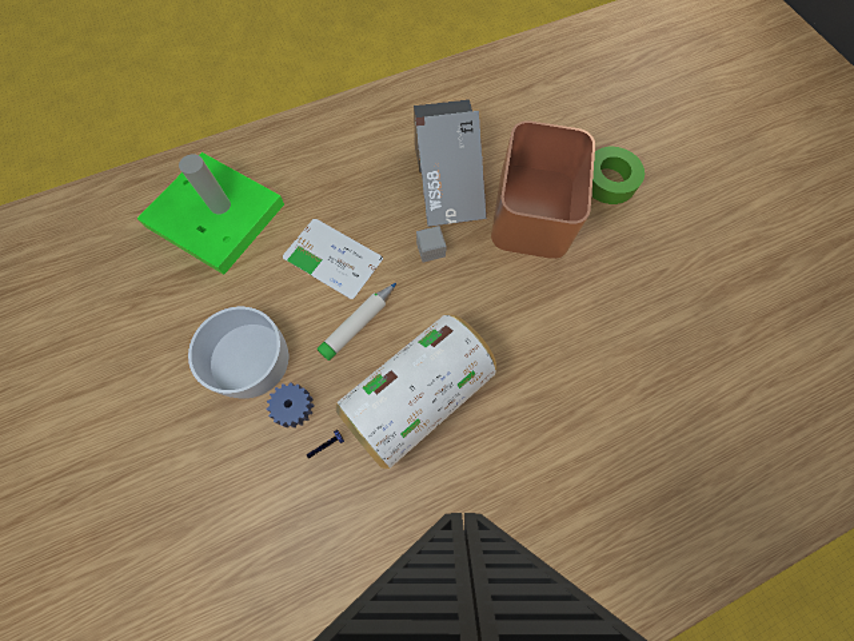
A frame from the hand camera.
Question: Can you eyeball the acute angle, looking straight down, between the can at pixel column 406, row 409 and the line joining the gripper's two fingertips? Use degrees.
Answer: 41

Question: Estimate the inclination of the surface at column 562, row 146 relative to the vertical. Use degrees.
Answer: 0

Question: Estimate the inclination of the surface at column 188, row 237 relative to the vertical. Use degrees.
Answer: 90

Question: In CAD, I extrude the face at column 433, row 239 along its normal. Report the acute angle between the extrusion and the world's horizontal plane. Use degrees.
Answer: 89

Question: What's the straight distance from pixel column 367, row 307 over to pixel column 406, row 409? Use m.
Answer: 0.118

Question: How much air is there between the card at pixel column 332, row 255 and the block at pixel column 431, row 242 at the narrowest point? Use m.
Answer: 0.036

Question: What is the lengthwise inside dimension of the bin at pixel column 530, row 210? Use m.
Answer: 0.102

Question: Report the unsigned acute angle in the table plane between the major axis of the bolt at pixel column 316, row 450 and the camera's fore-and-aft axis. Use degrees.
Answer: 55

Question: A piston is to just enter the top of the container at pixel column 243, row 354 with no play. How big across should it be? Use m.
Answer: 0.070

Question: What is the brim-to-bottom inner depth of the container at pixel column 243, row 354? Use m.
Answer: 0.033

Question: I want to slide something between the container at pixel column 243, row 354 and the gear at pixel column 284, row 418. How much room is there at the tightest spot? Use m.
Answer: 0.006

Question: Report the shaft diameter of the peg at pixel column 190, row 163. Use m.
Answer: 0.021

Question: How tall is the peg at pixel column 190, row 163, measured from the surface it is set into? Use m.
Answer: 0.061

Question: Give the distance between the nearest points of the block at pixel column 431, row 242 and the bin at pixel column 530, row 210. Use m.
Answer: 0.051

